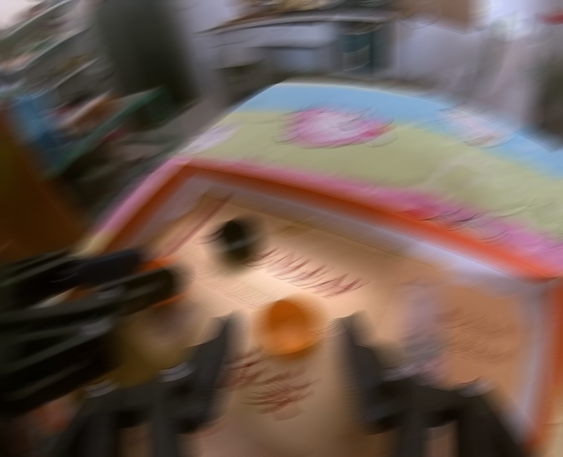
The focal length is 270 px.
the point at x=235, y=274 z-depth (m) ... 0.167
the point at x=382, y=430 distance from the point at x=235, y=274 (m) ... 0.128
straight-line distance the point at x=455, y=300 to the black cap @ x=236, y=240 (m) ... 0.147
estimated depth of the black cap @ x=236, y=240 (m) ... 0.182
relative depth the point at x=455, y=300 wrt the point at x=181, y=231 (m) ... -0.078
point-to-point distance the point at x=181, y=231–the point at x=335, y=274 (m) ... 0.126
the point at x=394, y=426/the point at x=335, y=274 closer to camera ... point at x=394, y=426
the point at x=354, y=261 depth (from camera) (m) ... 0.159
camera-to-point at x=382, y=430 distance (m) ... 0.058
